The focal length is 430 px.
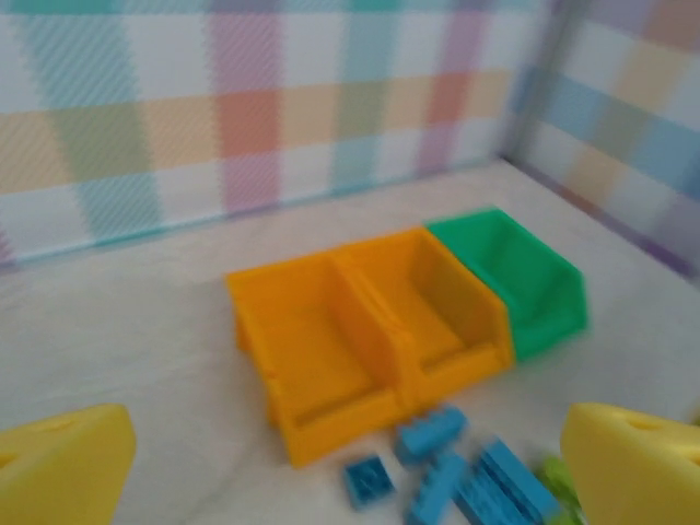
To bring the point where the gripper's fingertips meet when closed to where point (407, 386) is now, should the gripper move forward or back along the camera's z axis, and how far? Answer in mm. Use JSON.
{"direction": "forward", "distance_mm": 285}

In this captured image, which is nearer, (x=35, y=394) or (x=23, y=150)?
(x=35, y=394)

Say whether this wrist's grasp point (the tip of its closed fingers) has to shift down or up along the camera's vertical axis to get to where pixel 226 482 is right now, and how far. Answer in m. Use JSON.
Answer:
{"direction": "down", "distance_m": 0.143}

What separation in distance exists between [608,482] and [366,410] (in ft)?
0.982

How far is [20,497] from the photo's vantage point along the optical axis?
6.3 centimetres

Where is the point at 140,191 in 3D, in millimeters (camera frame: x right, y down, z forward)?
(-260, -92, 546)

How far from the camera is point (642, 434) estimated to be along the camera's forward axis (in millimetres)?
72

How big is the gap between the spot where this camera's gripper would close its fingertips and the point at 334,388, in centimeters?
33.9

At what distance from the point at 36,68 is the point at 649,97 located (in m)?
0.830

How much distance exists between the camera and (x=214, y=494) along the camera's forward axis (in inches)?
13.34

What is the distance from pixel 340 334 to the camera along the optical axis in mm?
470

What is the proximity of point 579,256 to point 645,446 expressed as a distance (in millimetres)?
645

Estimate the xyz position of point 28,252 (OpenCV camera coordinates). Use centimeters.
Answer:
(-38.3, -1.4, 51.7)

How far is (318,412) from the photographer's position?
1.308 feet

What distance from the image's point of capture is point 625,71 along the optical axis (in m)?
0.693

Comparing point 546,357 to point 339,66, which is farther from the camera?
point 339,66

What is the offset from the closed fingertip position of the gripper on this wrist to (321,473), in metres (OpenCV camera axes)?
(-0.020, 0.142, 0.268)

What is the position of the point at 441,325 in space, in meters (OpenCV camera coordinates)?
(0.113, 0.071, 0.499)

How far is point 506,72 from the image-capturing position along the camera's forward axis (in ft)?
2.509

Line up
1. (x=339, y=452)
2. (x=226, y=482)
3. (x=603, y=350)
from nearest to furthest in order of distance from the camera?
(x=226, y=482)
(x=339, y=452)
(x=603, y=350)

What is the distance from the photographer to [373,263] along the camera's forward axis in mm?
497

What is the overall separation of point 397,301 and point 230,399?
0.733ft

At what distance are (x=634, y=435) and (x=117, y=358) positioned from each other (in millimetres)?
449

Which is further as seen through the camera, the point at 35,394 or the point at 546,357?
the point at 546,357

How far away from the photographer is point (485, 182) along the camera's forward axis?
77.7cm

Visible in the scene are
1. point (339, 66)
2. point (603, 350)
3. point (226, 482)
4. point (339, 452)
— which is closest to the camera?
point (226, 482)

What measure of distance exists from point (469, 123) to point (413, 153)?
0.128 metres
